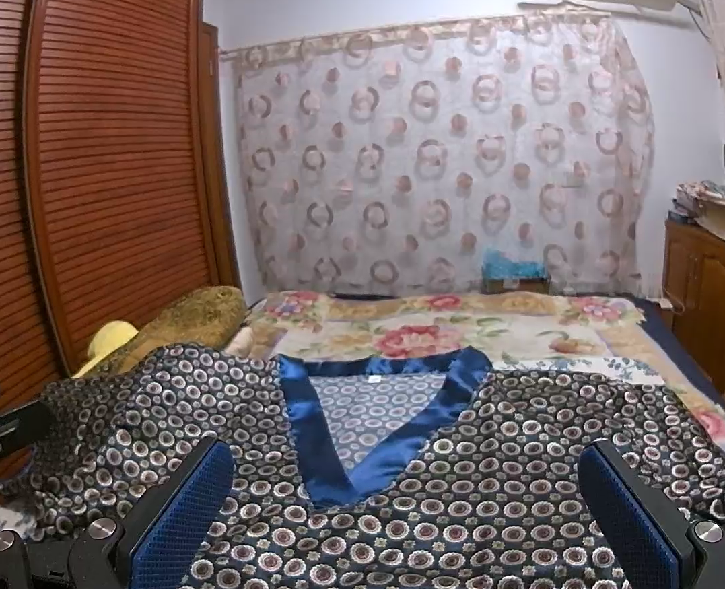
Based on this photo, what's the distance between point (656, 550) and point (467, 256)?
(1) 7.0 ft
(2) 3.8 ft
=> 1
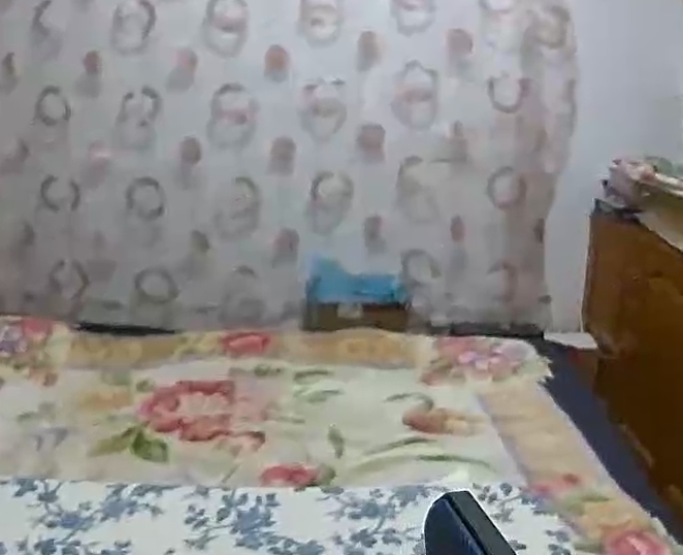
Based on this photo, what's the distance between point (223, 459) and point (180, 231)?
(1) 4.2 ft
(2) 8.3 ft
=> 1
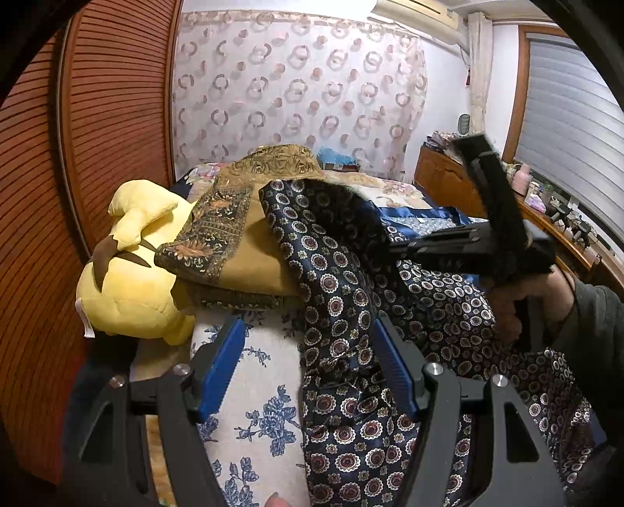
Based on this photo, what's the distance between point (377, 228) and point (389, 114)?
(1) 3.4 ft
(2) 7.0 ft
(3) 14.6 ft
(4) 30.3 ft
=> 2
